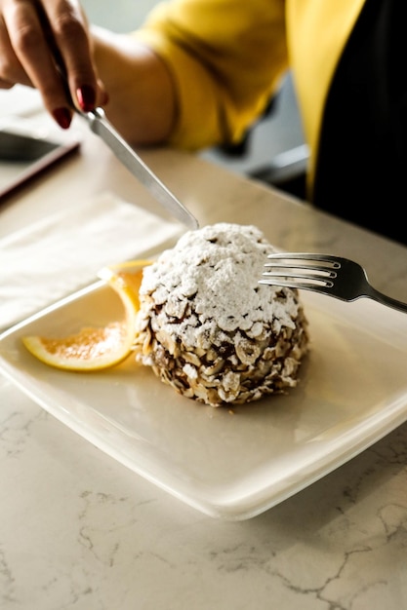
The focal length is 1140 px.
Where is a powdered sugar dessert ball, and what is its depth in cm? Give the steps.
Pixel: (219, 319)
Opposite edges: (180, 239), (260, 397)
Size in pixels = sqrt((260 - 180)**2 + (397 - 239)**2) = 177 px
Real size ~ 8.6 cm
Distance = focal length * real size / size in pixels = 1140 * 8.6 / 177 = 55.4 cm
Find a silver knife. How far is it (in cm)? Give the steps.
Pixel: (118, 139)
Opposite edges: (36, 7), (188, 227)
Size in pixels = sqrt((188 - 36)**2 + (227 - 7)**2) = 267 px
Real size ~ 14.7 cm
Distance = focal length * real size / size in pixels = 1140 * 14.7 / 267 = 62.8 cm
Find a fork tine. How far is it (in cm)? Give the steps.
Pixel: (307, 257)
Opposite edges: (267, 254), (341, 261)
Size in pixels = sqrt((341 - 267)**2 + (261 - 254)**2) = 74 px
Real size ~ 3.7 cm
Distance = focal length * real size / size in pixels = 1140 * 3.7 / 74 = 57.0 cm
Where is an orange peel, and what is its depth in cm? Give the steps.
Pixel: (97, 337)
Opposite edges: (59, 367), (150, 261)
Size in pixels = sqrt((150 - 59)**2 + (367 - 261)**2) = 140 px
Real size ~ 7.3 cm
Distance = focal length * real size / size in pixels = 1140 * 7.3 / 140 = 59.4 cm
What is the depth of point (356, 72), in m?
0.765
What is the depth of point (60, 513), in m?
0.518
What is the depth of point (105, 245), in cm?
71.2
